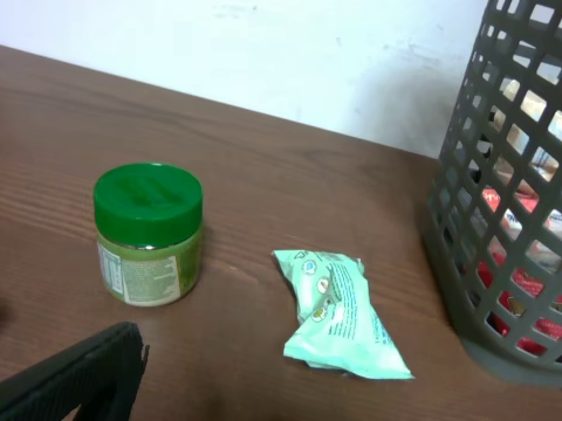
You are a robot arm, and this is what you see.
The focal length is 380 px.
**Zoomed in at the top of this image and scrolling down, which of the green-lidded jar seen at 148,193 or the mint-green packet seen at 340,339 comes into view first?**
the green-lidded jar

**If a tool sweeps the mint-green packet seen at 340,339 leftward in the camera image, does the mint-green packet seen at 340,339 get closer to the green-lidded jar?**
yes

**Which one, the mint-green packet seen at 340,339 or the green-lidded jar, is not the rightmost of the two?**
the green-lidded jar

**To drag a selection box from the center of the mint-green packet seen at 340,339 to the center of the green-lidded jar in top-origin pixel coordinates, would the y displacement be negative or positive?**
negative

